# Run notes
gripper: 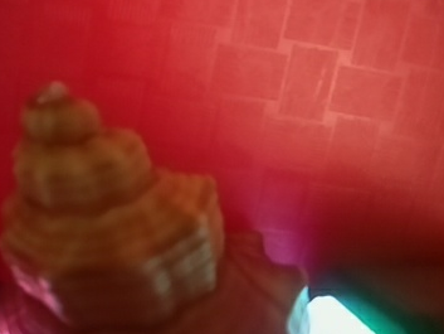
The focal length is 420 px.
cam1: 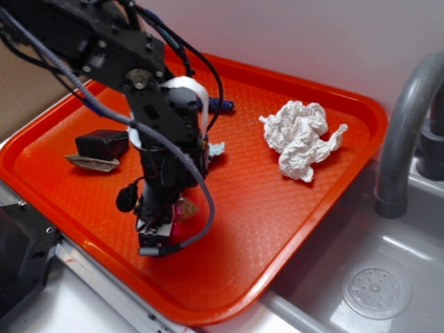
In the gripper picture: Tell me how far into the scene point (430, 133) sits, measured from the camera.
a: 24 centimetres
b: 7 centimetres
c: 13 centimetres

b

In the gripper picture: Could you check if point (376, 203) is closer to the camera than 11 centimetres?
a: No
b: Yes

b

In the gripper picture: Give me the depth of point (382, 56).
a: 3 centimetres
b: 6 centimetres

b

